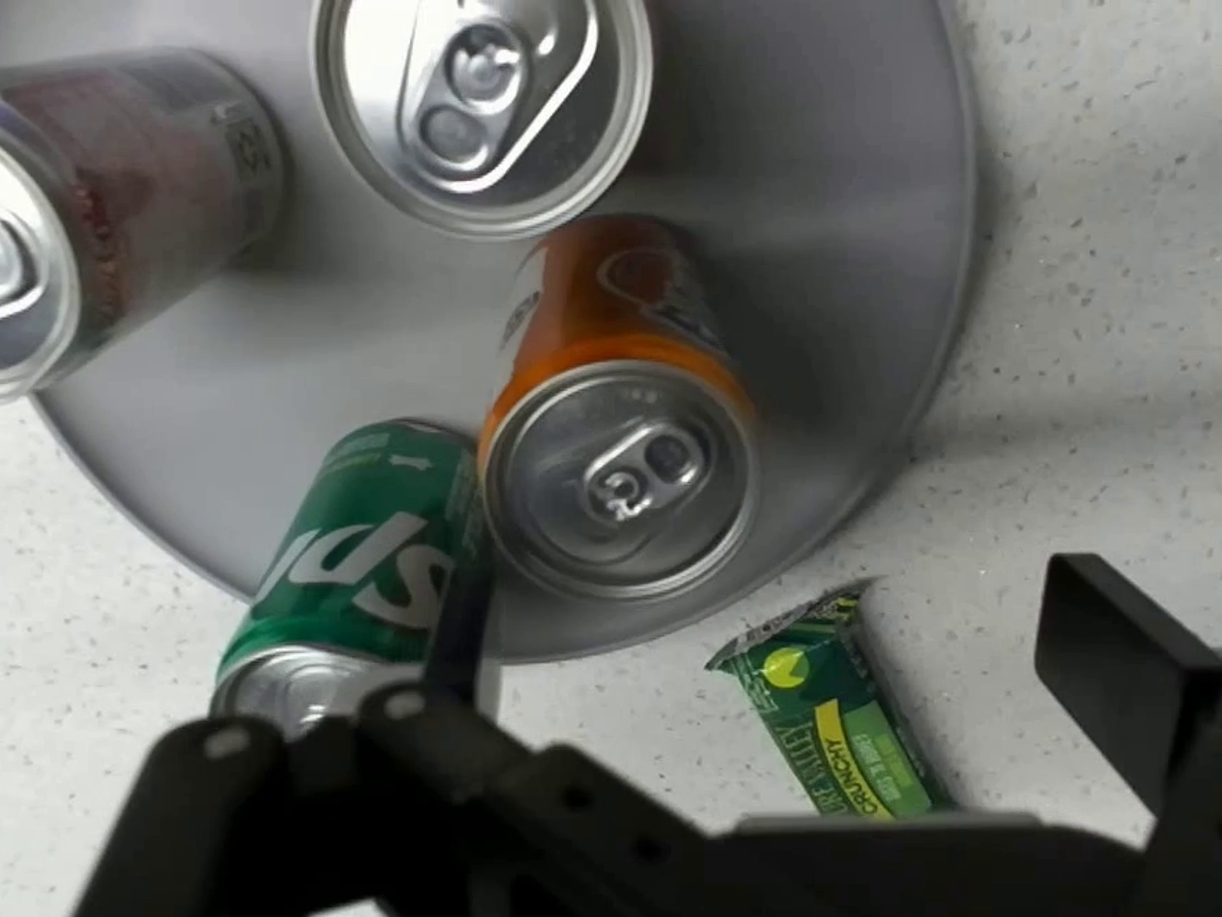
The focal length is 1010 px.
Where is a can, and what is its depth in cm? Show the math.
Pixel: (15, 202)
Edge pixels: (11, 69), (60, 376)
Apparent size = √((60 − 11)² + (376 − 69)²) = 311 px
Real size ≈ 5.7 cm
Depth = focal length × real size ÷ apparent size = 1010 × 5.7 ÷ 311 = 18.5 cm
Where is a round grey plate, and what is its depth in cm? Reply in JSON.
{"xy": [808, 156], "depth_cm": 26.2}
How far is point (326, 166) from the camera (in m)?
0.269
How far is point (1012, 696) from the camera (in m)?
0.349
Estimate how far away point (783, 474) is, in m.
0.301
